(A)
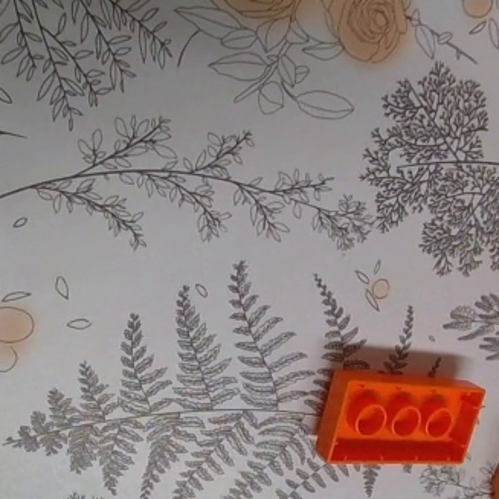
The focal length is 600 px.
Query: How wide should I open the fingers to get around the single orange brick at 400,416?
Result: 3.3 cm.
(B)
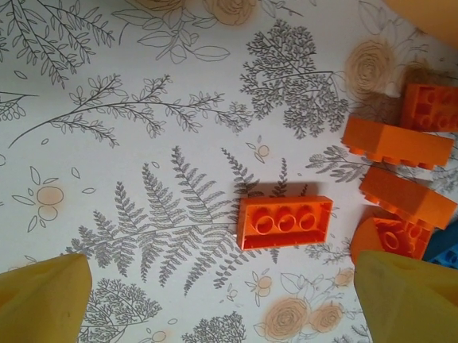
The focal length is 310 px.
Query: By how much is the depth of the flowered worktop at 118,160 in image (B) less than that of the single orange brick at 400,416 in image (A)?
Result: 4.9 cm.
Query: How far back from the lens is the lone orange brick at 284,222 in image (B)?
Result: 20.8 cm.
